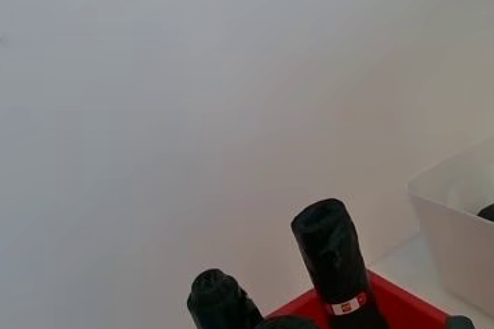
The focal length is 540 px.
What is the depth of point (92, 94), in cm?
46.0
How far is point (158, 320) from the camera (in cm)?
52.1
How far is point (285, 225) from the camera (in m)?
0.57
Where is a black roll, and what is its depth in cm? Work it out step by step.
Position in the image: (324, 227)
Endpoints: (324, 302), (369, 284)
Apparent size = √((369 - 324)² + (302 - 284)²) = 48 px
Real size ≈ 3.7 cm
Depth = focal length · real size / apparent size = 540 · 3.7 / 48 = 41.6 cm
